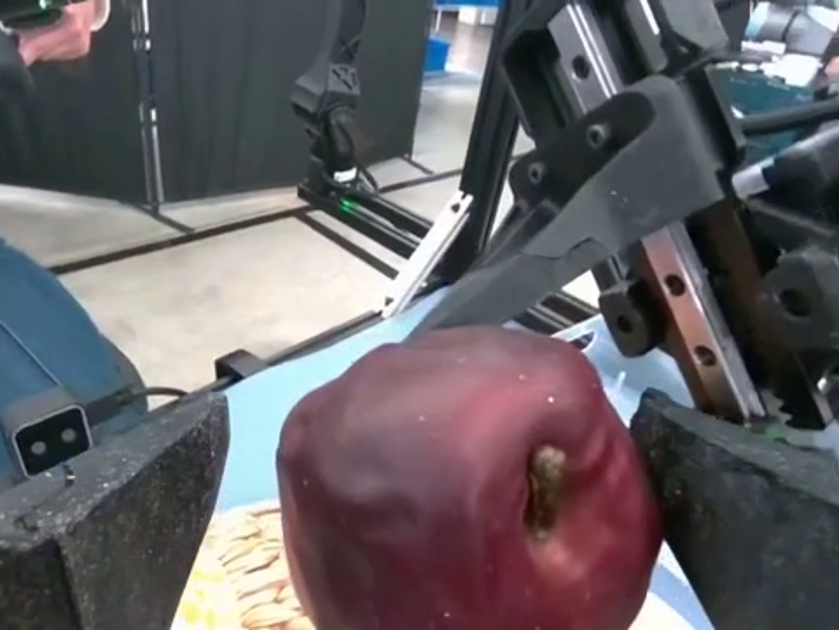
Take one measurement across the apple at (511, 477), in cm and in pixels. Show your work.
True span ≈ 5.9 cm
Edge pixels: (278, 477), (645, 477)
Apparent span = 645 - 278 = 367 px
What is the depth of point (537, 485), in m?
0.082
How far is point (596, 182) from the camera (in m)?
0.127
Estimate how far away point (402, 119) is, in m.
3.222
